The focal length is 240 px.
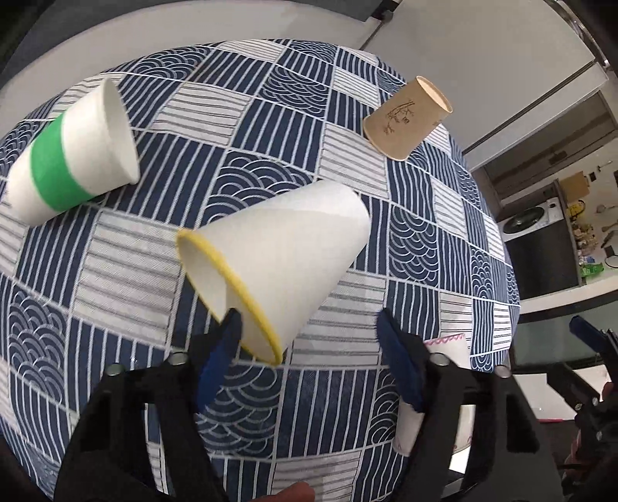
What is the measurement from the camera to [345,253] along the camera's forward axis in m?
0.121

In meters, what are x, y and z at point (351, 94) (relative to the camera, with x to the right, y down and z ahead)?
(0.056, -0.202, 0.251)

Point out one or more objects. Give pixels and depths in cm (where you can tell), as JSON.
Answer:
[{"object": "green band", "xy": [53, 165]}, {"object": "blue patterned tablecloth", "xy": [328, 390], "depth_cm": 14.7}]

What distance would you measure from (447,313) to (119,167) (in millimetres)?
299

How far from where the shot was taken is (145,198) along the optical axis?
0.131 metres

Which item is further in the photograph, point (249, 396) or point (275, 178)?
point (275, 178)

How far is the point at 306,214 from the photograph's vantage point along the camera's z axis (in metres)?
0.107

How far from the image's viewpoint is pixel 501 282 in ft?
0.959

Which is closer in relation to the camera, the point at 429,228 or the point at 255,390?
the point at 255,390

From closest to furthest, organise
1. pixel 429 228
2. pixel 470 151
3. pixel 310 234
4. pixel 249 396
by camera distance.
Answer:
pixel 310 234 < pixel 249 396 < pixel 429 228 < pixel 470 151

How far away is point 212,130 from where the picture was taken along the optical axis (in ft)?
0.535

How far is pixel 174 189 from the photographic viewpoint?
14.1 cm

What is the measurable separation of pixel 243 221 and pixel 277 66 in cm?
23.9

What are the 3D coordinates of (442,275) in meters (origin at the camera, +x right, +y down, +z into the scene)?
(0.144, 0.023, 0.225)

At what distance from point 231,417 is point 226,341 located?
0.074 meters

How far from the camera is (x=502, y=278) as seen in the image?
29.8 cm

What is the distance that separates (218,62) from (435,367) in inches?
12.19

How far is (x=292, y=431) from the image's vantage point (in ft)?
0.421
